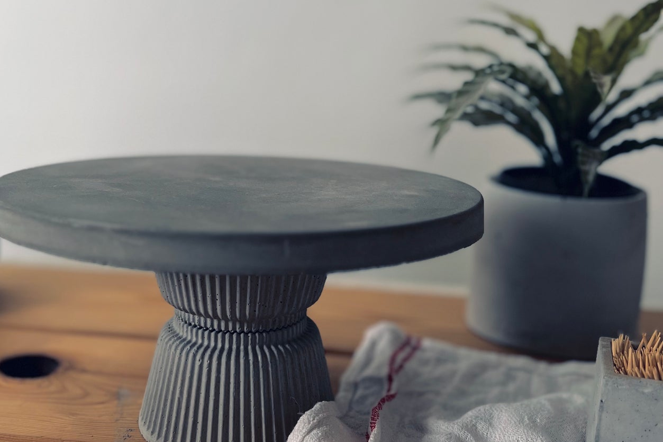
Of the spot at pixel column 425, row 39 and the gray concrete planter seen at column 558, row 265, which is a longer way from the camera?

The spot at pixel column 425, row 39 is more distant.

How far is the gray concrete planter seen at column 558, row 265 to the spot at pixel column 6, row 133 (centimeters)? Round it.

They're about 45 cm apart.

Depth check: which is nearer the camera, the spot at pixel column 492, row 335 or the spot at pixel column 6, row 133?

The spot at pixel column 492, row 335.

